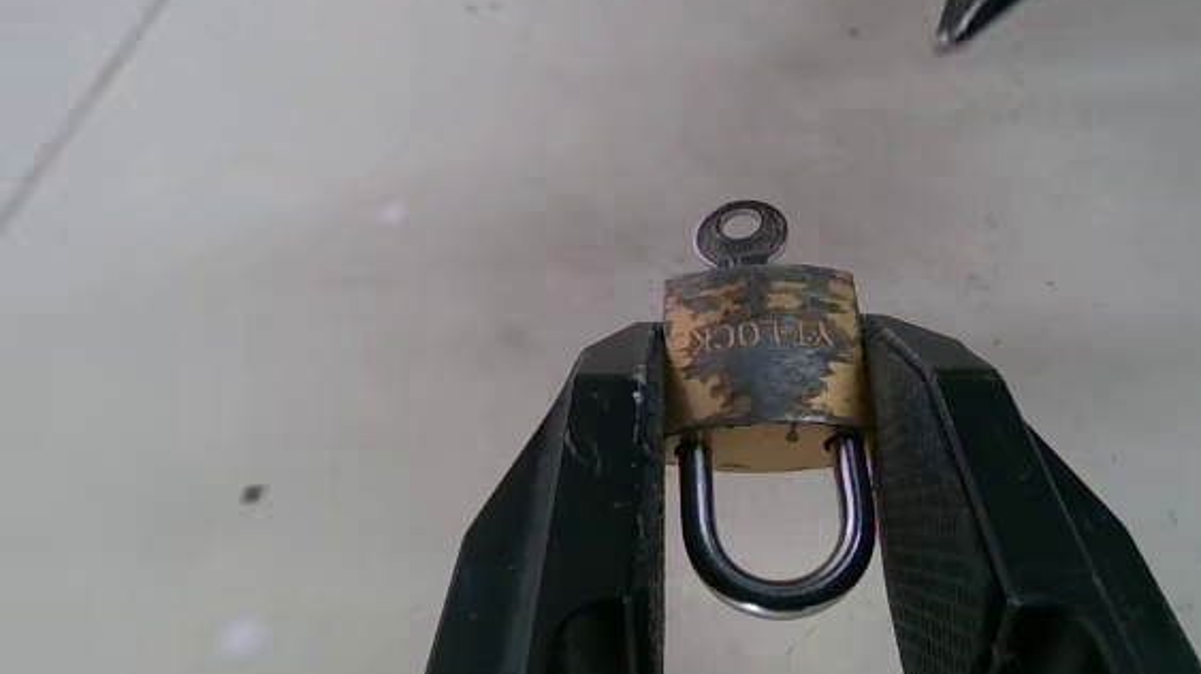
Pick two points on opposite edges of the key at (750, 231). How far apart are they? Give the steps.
True size ~ 1.2 cm
Opposite edges: (693, 238), (789, 228)
Size in the image = sqrt((789 - 693)**2 + (238 - 228)**2) = 97 px
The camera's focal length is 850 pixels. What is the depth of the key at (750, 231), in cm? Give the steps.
Depth = focal length * true size / size in the image = 850 * 1.2 / 97 = 10.5 cm
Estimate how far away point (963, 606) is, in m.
0.063
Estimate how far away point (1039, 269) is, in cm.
16.8
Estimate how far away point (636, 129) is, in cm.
20.1
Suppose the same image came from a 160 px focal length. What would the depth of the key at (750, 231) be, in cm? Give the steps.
Depth = focal length * true size / size in the image = 160 * 1.2 / 97 = 2.0 cm
